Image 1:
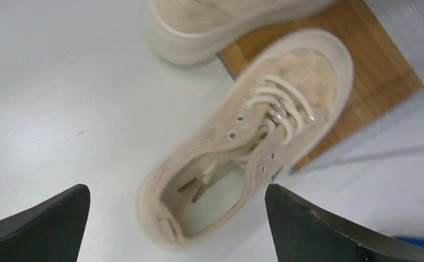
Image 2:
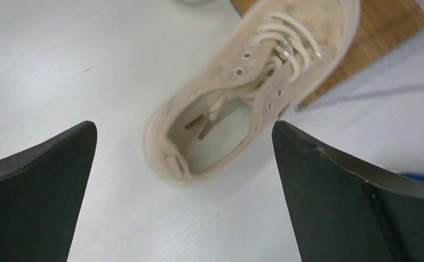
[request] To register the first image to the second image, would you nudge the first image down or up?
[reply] up
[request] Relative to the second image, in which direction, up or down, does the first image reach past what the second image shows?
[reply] up
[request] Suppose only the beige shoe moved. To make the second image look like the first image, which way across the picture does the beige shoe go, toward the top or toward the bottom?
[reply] toward the bottom
